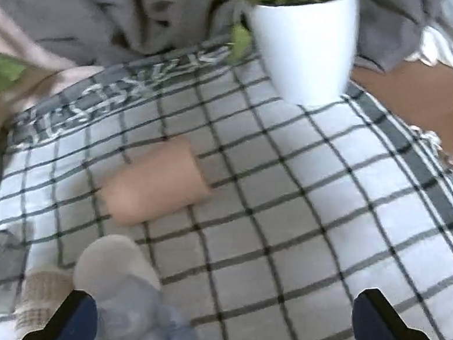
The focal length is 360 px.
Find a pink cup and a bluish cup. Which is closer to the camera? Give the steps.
Pink cup: pixel (158, 183), depth ≈ 37.1 cm
Bluish cup: pixel (142, 330), depth ≈ 20.4 cm
Depths: 20.4 < 37.1
Answer: bluish cup
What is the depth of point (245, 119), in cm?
48.3
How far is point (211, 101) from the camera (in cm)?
52.3
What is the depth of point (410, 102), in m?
0.441
